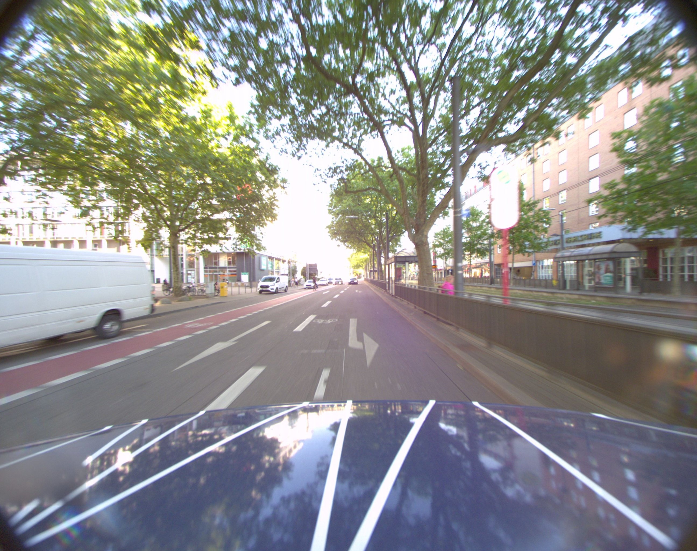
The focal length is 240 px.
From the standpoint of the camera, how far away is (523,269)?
47.2 m

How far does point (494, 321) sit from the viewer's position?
165 inches

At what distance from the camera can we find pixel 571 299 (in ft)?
51.7

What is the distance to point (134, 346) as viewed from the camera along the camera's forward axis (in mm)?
6711

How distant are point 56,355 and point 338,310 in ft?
29.8

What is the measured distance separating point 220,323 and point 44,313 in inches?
180

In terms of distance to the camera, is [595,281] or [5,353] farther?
[595,281]

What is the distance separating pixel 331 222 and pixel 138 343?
28.3m

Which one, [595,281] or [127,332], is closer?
[127,332]

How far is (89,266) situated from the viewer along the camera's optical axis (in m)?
6.77

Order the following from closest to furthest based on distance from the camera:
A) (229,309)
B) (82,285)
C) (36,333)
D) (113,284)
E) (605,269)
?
1. (36,333)
2. (82,285)
3. (113,284)
4. (229,309)
5. (605,269)

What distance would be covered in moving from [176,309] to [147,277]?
6.86m

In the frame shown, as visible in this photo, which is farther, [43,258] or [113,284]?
[113,284]

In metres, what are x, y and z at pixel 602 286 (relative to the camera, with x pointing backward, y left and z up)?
(-16.92, -17.44, -0.56)

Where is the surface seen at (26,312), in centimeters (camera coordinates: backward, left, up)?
(-536, 708, -76)

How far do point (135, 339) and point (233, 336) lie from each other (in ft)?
9.93

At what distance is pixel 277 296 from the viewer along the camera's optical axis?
2350cm

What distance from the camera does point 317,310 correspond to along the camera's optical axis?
1266 cm

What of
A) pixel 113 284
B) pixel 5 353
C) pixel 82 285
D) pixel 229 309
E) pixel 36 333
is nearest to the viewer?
pixel 5 353

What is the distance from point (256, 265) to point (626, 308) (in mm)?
47350

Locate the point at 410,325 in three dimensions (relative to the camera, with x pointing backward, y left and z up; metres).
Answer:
(-7.74, -1.92, -1.50)

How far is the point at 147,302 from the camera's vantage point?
8452mm

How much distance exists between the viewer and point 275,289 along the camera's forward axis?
2621 centimetres
